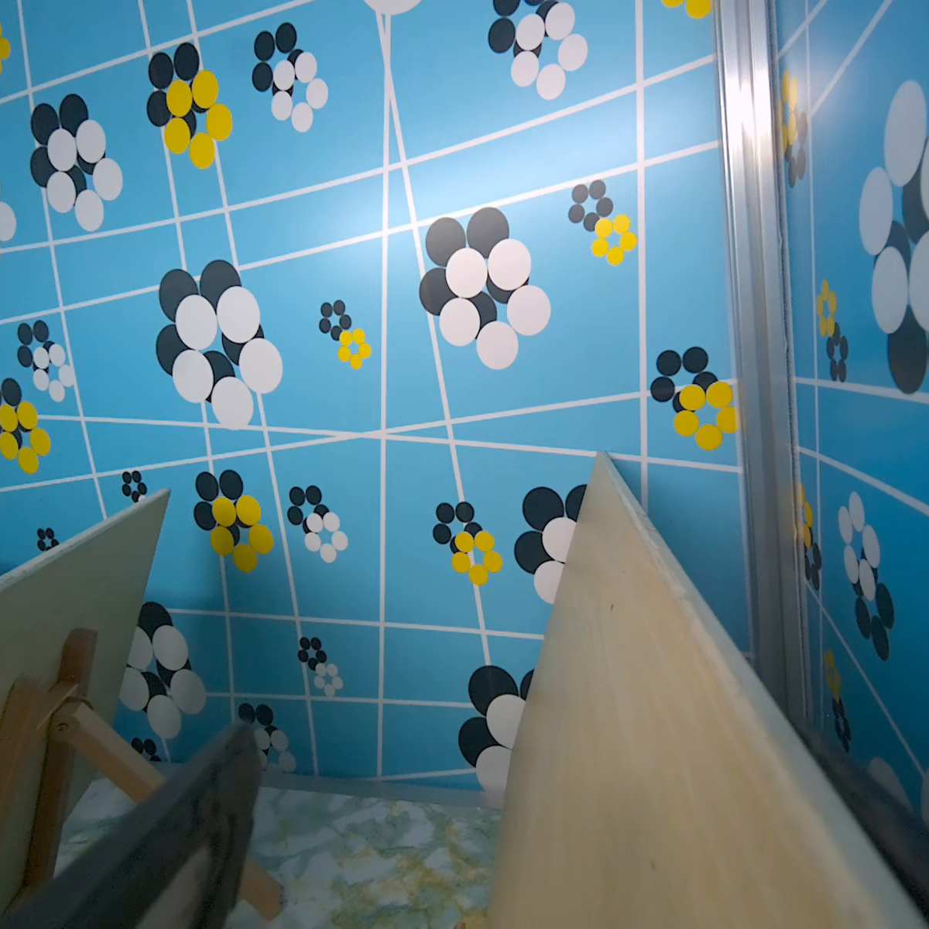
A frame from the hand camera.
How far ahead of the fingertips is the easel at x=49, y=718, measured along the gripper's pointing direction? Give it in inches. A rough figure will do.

7 in from the fingertips.

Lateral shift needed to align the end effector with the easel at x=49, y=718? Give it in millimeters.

Roughly 311 mm left.

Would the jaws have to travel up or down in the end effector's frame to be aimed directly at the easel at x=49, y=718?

Move down.

